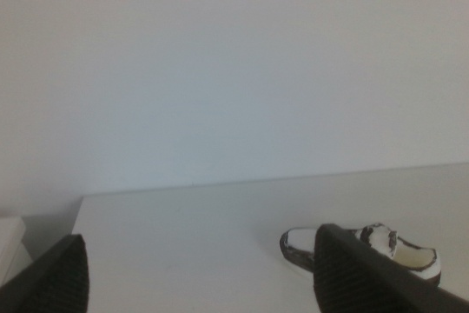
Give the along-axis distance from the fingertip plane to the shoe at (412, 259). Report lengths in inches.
about 9.8 inches
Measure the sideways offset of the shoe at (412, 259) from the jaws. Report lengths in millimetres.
right 230 millimetres
